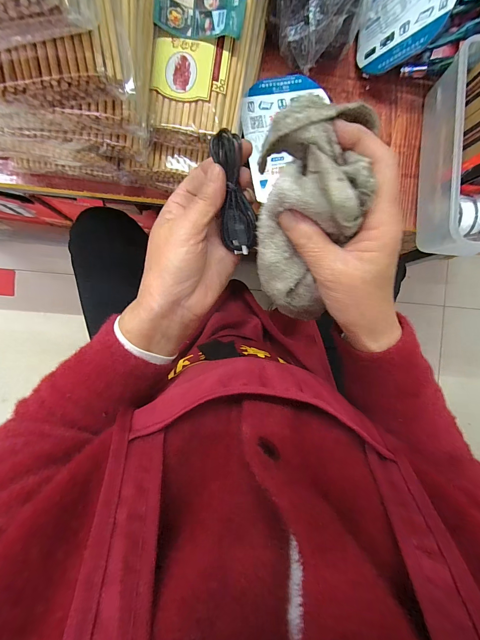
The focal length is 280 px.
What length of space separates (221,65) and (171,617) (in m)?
0.460

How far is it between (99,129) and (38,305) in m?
0.829

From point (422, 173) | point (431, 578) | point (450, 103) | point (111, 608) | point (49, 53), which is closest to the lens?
point (111, 608)

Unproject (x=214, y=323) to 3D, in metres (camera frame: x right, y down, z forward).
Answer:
(-0.047, 0.007, 0.520)

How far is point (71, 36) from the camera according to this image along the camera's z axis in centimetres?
22.2

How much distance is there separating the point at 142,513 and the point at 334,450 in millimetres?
132

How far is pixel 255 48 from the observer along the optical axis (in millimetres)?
379

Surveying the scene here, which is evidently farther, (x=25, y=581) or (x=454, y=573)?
(x=454, y=573)

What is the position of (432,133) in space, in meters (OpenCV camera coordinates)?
(0.279, -0.270, 0.407)

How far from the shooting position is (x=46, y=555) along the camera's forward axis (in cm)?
12.4

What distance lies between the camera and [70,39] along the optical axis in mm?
222

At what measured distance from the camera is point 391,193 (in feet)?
0.579

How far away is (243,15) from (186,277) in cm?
33.1

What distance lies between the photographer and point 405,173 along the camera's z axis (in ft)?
1.452

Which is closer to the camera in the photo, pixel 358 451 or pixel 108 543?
pixel 108 543

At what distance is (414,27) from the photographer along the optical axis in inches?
14.47

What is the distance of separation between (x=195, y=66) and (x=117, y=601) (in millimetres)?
447

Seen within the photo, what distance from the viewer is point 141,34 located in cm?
28.4

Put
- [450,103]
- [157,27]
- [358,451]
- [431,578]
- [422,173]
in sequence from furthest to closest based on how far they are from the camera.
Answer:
[422,173]
[450,103]
[157,27]
[358,451]
[431,578]

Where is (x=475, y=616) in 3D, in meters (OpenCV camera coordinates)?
(0.107, 0.135, 0.127)

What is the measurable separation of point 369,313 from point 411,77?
46.8 cm

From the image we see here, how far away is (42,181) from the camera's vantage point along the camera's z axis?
0.403m

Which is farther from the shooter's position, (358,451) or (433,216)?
(433,216)
